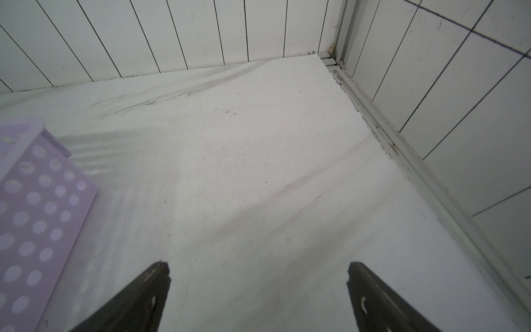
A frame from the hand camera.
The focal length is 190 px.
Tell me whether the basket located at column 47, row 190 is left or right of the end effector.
Pretty sure it's left.

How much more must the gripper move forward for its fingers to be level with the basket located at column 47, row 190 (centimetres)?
The basket located at column 47, row 190: 6.1 centimetres.

